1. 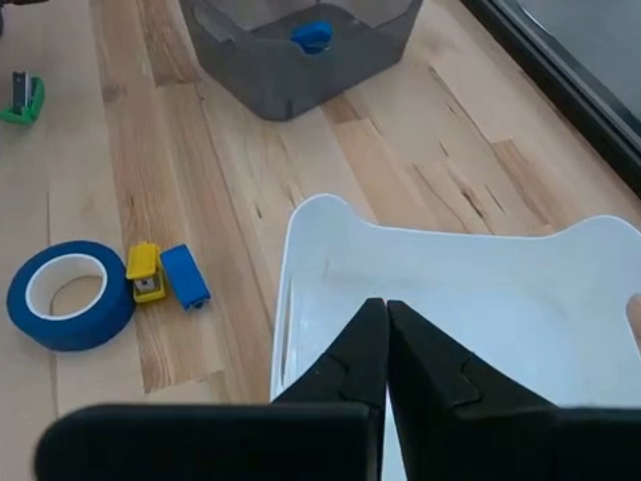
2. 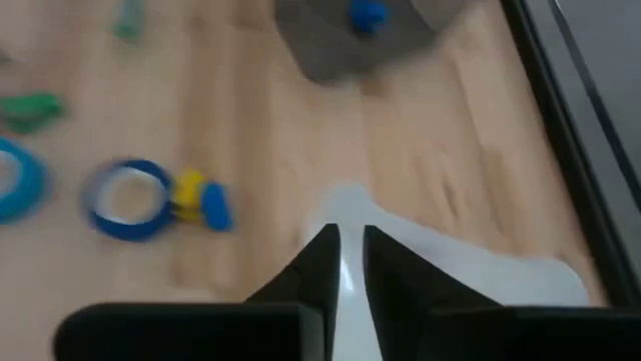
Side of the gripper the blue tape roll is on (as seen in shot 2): left
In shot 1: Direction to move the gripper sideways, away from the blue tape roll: right.
